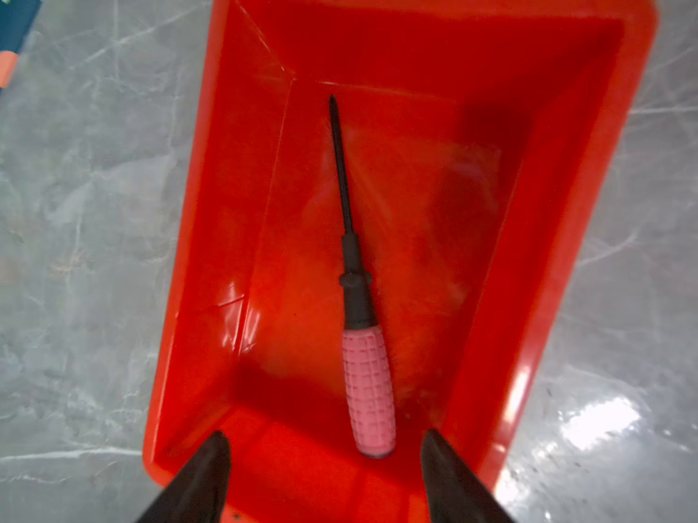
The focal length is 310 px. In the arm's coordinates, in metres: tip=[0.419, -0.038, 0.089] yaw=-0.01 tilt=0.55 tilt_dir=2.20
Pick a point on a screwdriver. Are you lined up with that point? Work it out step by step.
Screwdriver: at (369, 389)
Where the gripper would land: (347, 388)
Error right in the image ~ 0.009 m
Error up in the image ~ 0.000 m
Image right, in the arm's axes = (cos(yaw), sin(yaw)) = (cos(-0.01), sin(-0.01)) = (1.000, -0.010)
Image up, in the arm's axes = (-sin(yaw), cos(yaw)) = (0.010, 1.000)
Move = error right * image right + error up * image up = 0.009 * (1.000, -0.010) + 0.000 * (0.010, 1.000) = (0.009, 0.000) m
Target = tip + move = (0.419, -0.038) + (0.009, 0.000) = (0.428, -0.038) m
Distance to move = sqrt(0.009**2 + 0.000**2) = 0.009 m
Lined up (within 0.02 m)? 0.009 < 0.02, so yes
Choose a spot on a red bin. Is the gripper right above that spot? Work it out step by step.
Red bin: at (184, 240)
Where the gripper would land: (347, 388)
Error right in the image ~ -0.059 m
Error up in the image ~ 0.061 m
Image right, in the arm's axes = (cos(yaw), sin(yaw)) = (cos(-0.01), sin(-0.01)) = (1.000, -0.010)
Image up, in the arm's axes = (-sin(yaw), cos(yaw)) = (0.010, 1.000)
Move = error right * image right + error up * image up = -0.059 * (1.000, -0.010) + 0.061 * (0.010, 1.000) = (-0.058, 0.062) m
Target = tip + move = (0.419, -0.038) + (-0.058, 0.062) = (0.361, 0.024) m
Distance to move = sqrt((-0.058)**2 + 0.062**2) = 0.085 m
Lined up (within 0.02 m)? 0.085 >= 0.02, so no
